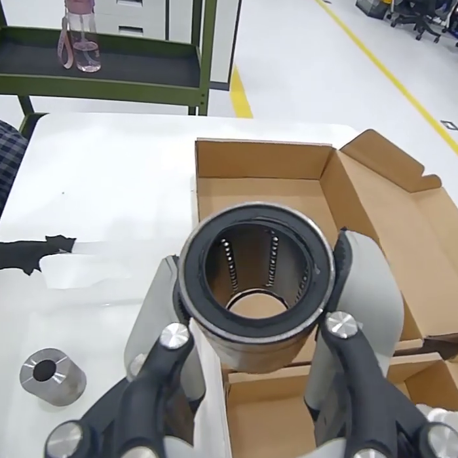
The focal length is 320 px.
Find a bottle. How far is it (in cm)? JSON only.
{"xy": [80, 42], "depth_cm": 91.3}
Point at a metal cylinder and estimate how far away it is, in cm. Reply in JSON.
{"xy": [51, 376], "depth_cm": 26.5}
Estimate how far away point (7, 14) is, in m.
1.921
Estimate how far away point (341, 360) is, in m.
0.083
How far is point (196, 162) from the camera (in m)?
0.428
